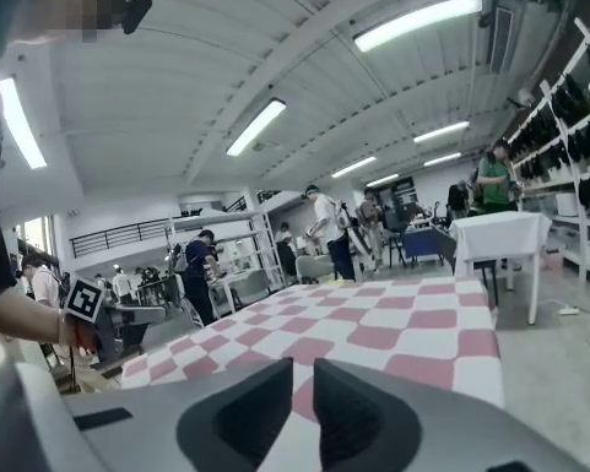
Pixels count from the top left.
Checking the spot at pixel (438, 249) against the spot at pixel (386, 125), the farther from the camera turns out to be the spot at pixel (386, 125).
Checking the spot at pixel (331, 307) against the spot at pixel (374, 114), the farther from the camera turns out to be the spot at pixel (374, 114).
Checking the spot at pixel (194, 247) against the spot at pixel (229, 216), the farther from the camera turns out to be the spot at pixel (229, 216).
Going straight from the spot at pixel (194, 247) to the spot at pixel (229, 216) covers 1.57 meters.
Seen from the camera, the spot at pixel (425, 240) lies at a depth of 2.68 meters.
